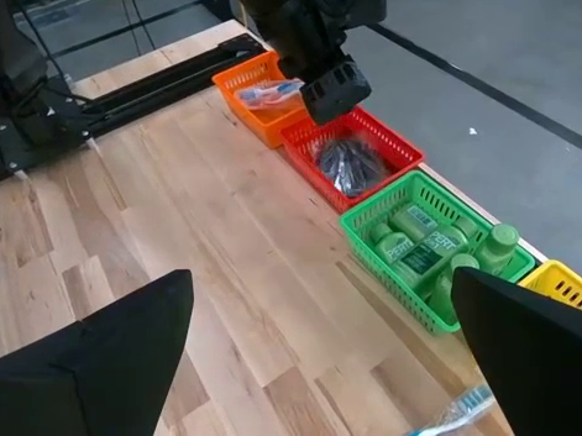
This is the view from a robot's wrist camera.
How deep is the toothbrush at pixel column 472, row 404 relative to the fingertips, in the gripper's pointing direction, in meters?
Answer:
Roughly 0.159 meters.
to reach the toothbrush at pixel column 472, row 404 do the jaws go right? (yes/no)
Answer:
Yes.
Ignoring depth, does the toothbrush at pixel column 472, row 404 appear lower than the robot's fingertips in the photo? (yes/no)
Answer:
Yes.
